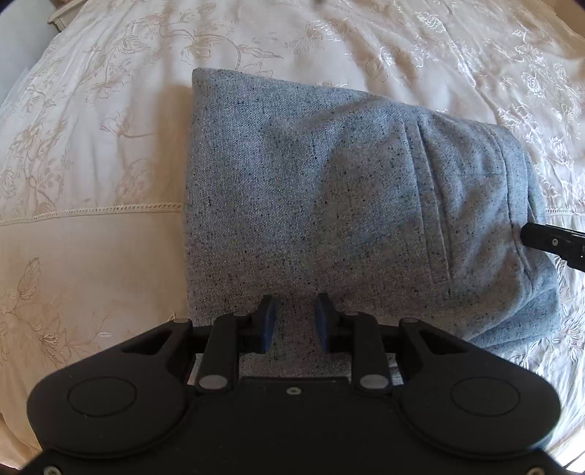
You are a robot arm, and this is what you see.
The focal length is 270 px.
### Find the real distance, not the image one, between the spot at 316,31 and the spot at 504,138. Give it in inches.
approximately 9.2in

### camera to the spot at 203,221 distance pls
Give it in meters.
approximately 0.161m

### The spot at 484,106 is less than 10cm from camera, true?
no

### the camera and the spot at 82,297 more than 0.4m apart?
no

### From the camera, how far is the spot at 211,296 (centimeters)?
approximately 15.2cm

